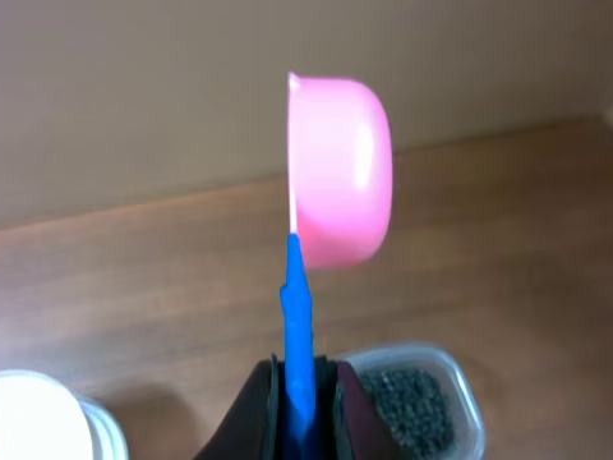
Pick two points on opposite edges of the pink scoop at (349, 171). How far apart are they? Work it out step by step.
Actual size ≈ 3.4 cm
Edge pixels: (289, 171), (391, 171)
Size in pixels = 391 - 289 = 102 px
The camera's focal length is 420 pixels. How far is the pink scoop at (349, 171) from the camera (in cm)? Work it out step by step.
Depth = focal length · actual size / size in pixels = 420 · 3.4 / 102 = 14.0 cm
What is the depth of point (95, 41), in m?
0.378
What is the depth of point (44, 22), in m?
0.353
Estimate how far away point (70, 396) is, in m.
0.350
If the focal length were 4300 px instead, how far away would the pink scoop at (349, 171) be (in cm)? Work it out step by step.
Depth = focal length · actual size / size in pixels = 4300 · 3.4 / 102 = 143.3 cm
